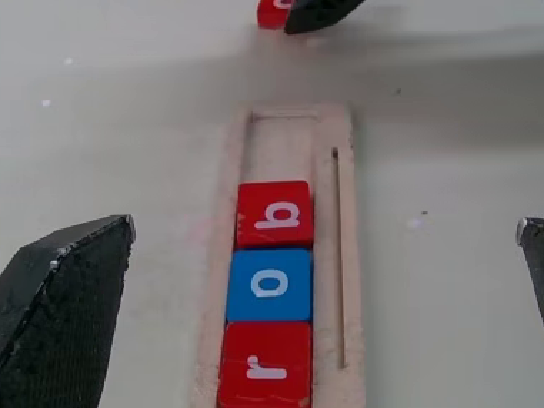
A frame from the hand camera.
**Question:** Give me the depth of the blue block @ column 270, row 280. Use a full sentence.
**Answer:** From the lens, the blue block @ column 270, row 280 is about 210 mm away.

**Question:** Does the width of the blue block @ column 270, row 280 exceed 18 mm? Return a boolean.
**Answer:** true

